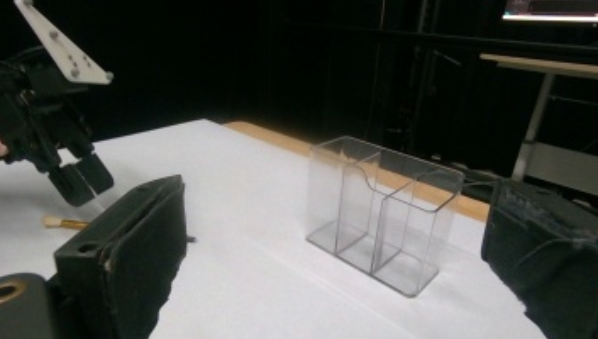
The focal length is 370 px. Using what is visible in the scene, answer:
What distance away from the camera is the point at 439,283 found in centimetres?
33.2

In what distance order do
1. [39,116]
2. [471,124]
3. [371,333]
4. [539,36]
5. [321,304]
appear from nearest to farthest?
[371,333] → [321,304] → [39,116] → [539,36] → [471,124]

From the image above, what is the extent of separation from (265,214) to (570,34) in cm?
151.8

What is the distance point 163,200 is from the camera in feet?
0.270

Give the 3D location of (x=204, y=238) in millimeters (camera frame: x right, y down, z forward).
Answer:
(-98, 71, 380)

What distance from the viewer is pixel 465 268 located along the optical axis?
1.162 feet

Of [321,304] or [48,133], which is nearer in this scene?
[321,304]

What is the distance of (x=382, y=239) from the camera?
316 mm

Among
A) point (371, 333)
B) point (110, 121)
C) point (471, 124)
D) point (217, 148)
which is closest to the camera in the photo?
point (371, 333)

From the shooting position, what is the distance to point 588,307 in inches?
2.58

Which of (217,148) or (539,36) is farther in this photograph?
(539,36)

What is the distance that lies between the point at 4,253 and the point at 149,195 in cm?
36.1

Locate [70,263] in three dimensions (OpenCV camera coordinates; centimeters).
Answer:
(-3.9, 1.6, 6.1)

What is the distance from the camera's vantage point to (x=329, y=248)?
1.199 ft

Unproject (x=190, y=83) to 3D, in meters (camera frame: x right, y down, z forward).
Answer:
(-0.426, -0.335, 1.452)

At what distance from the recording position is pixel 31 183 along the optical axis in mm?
466

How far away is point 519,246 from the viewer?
0.082 m

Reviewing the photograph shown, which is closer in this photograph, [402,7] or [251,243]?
[251,243]

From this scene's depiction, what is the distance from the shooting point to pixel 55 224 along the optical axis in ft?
1.239

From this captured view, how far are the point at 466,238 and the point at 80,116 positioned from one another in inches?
17.08

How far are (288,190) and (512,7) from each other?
1417mm

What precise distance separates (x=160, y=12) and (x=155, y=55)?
0.140m

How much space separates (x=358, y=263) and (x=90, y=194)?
26.4cm
